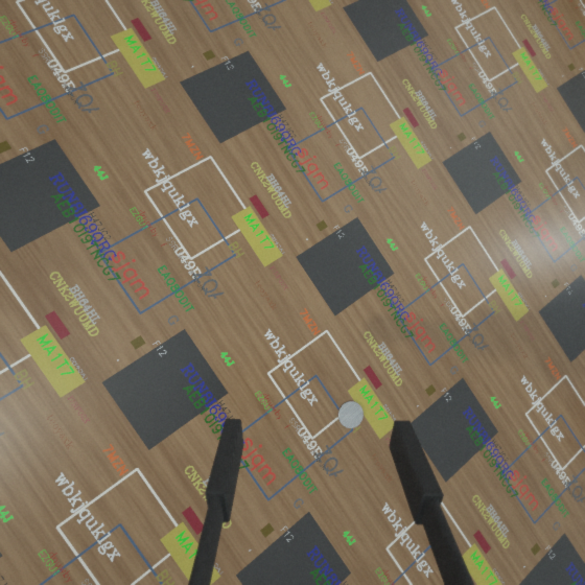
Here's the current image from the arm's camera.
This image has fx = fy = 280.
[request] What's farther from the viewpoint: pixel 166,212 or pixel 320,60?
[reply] Pixel 320,60 is farther.
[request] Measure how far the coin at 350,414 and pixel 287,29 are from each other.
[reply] Around 32.3 centimetres, point to point.
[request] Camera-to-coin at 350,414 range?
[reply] 21.9 centimetres or so.
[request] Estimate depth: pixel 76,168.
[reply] Looks like 20.2 centimetres.
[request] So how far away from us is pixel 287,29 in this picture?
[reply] It's about 24.0 centimetres away.
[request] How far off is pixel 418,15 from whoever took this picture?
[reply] Estimated at 26.5 centimetres.
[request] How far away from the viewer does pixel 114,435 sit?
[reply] Maybe 19.1 centimetres.
